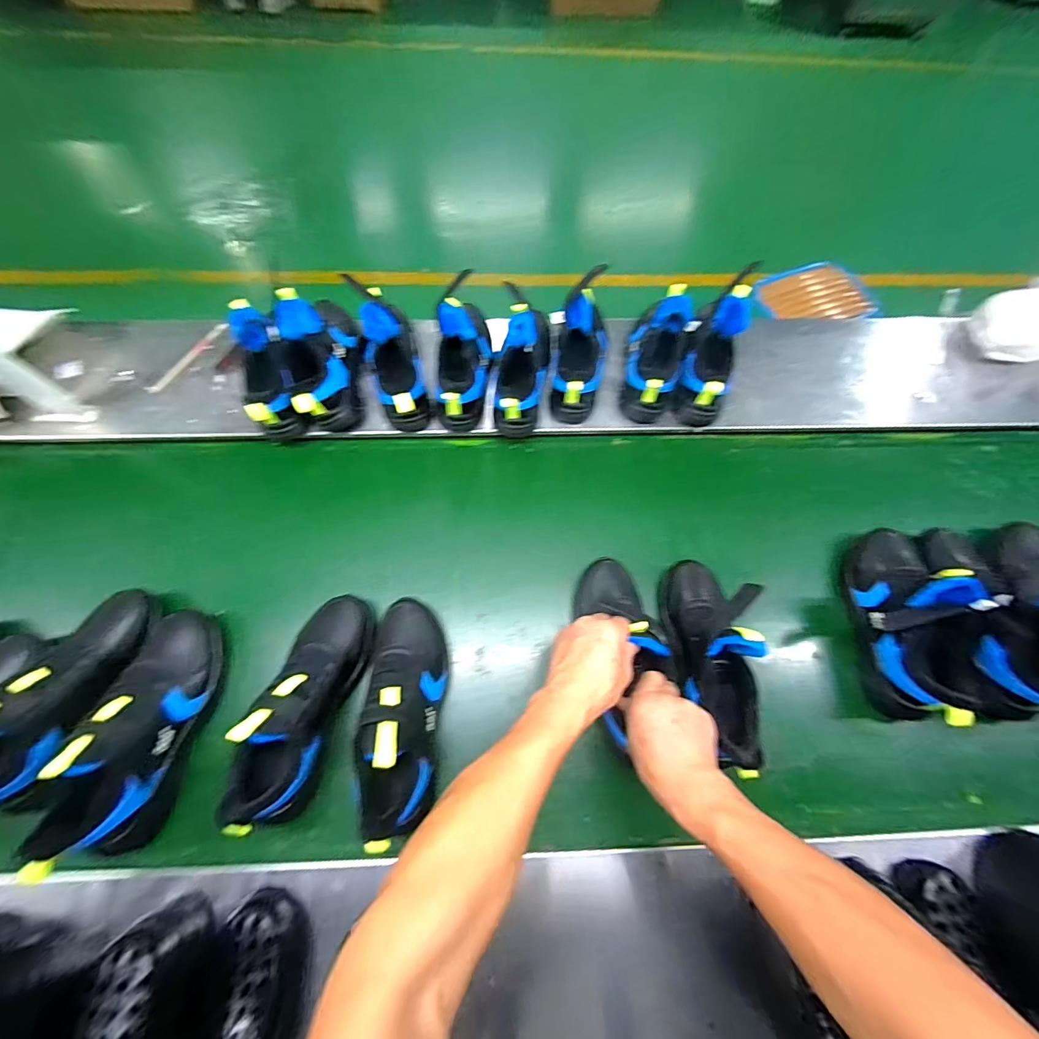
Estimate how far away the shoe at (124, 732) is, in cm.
51.1
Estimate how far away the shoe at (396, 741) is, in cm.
53.1
